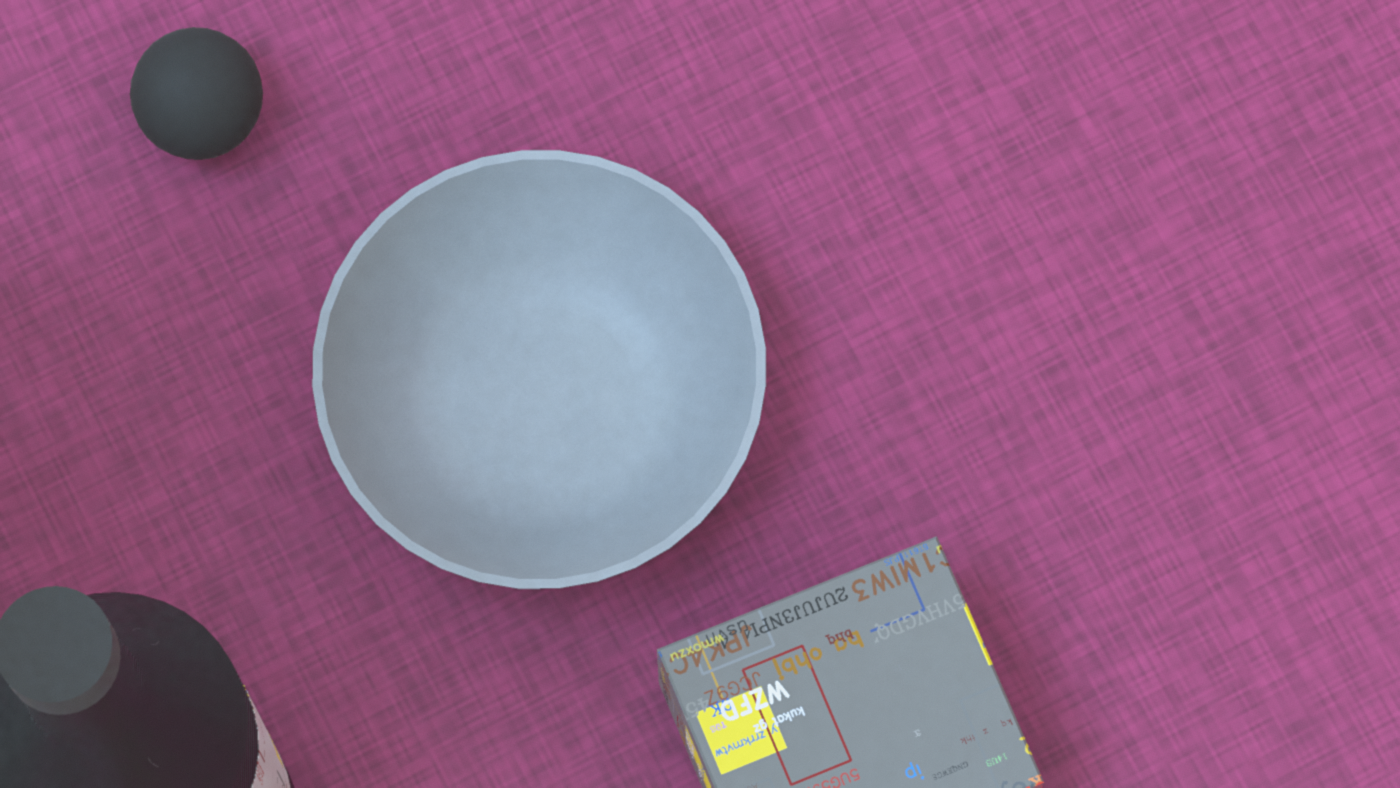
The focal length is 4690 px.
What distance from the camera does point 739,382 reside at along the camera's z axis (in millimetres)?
1481

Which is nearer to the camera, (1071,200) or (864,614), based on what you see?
(864,614)

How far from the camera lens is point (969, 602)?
1.495 metres

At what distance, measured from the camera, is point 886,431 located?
1510 millimetres

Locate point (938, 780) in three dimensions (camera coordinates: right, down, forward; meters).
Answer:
(0.072, 0.117, 1.424)

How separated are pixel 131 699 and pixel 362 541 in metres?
0.275

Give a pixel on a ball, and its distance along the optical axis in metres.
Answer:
[196, 93], 1.495 metres

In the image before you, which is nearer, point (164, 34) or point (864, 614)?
point (864, 614)

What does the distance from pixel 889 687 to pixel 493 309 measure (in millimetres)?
191

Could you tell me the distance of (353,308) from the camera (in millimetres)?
1487

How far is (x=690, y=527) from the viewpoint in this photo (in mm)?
1458

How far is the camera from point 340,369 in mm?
1482

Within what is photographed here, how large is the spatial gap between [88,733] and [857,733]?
290 millimetres

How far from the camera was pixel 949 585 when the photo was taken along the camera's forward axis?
4.721 ft

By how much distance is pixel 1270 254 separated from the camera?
1524 millimetres

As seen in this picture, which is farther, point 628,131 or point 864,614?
point 628,131

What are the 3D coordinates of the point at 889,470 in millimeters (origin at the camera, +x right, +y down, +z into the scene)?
(61, 25, 1506)

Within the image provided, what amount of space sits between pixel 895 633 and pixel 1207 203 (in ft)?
0.641
